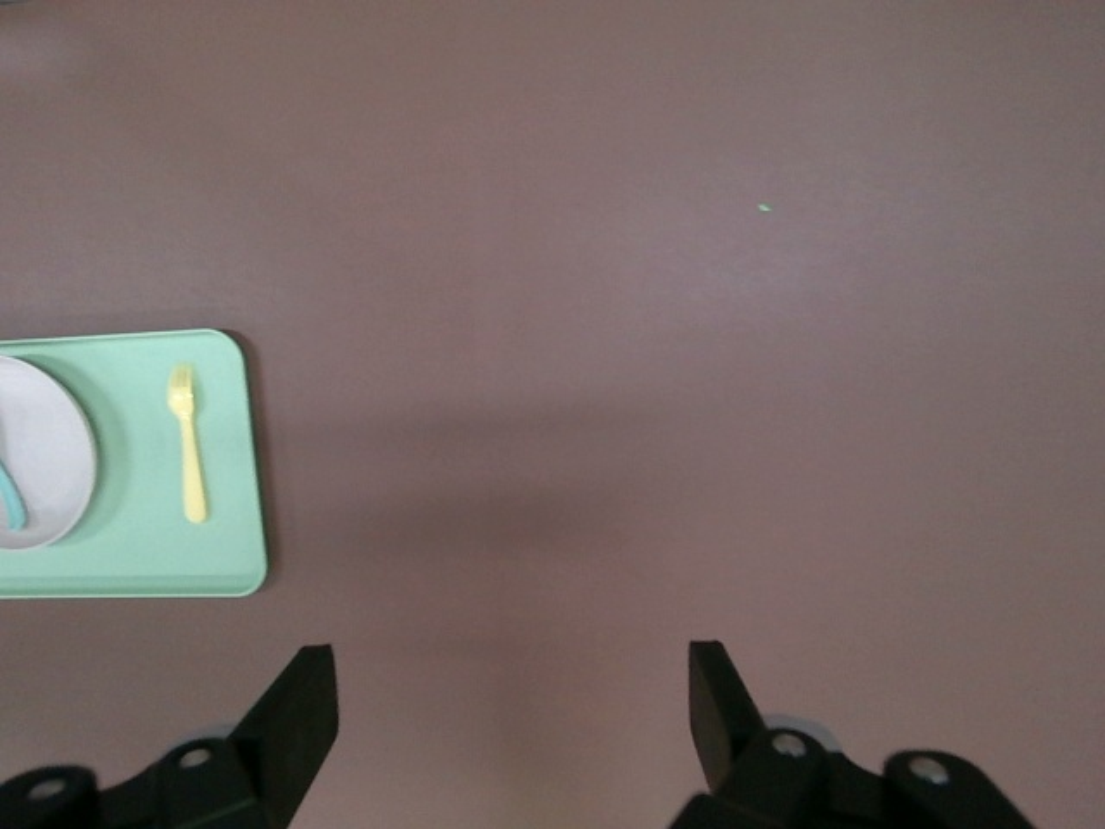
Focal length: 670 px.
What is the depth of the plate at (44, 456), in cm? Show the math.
Physical size ~ 17.2 cm
Opposite edges: (48, 375), (48, 544)
Size in pixels = 544 - 375 = 169 px
Distance from the camera = focal length * physical size / size in pixels = 670 * 17.2 / 169 = 68.2 cm
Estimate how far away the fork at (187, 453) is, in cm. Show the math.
Physical size ~ 15.5 cm
Opposite edges: (178, 365), (195, 522)
Size in pixels = sqrt((195 - 178)**2 + (522 - 365)**2) = 158 px
Distance from the camera = focal length * physical size / size in pixels = 670 * 15.5 / 158 = 65.7 cm
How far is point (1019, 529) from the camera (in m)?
0.571
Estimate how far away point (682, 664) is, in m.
0.627
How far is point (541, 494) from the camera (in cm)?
61.8
